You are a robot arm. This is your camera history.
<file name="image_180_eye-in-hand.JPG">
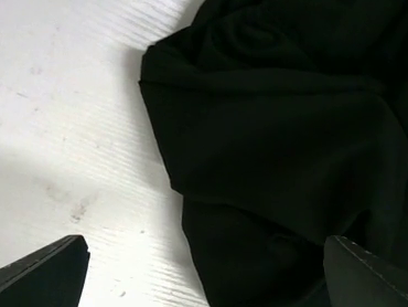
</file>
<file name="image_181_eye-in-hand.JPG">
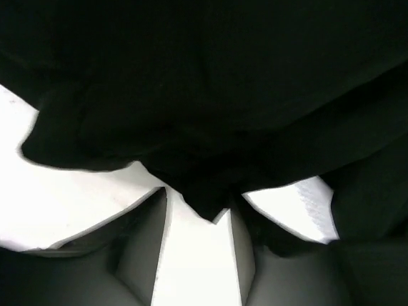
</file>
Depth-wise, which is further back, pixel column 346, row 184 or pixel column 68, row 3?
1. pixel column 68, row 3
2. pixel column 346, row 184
2
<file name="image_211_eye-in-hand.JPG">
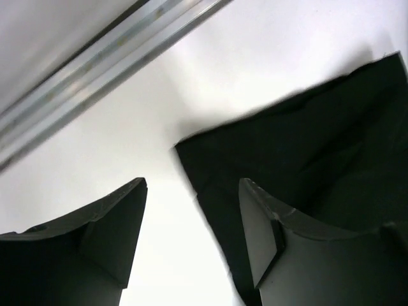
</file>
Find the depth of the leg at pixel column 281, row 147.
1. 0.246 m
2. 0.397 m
1
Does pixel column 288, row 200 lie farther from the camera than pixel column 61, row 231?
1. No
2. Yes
2
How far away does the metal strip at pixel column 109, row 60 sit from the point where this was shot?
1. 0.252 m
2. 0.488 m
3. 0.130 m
1
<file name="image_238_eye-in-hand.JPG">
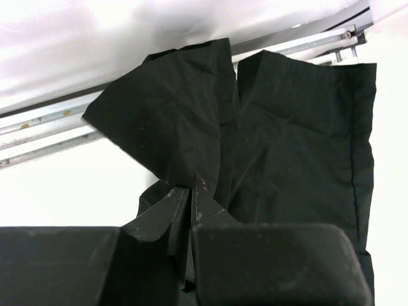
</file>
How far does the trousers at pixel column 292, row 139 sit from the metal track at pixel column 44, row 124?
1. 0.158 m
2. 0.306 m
2
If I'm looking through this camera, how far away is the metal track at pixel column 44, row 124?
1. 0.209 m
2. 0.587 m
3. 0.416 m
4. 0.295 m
4
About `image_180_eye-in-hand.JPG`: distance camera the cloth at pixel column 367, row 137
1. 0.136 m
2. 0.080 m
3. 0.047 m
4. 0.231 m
4
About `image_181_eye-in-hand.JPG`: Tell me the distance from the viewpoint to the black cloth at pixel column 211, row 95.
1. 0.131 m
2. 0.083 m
1
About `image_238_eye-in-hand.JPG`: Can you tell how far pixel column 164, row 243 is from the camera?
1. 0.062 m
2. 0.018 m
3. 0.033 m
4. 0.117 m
1
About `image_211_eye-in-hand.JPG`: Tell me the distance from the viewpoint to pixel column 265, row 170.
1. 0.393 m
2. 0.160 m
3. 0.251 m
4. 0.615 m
3
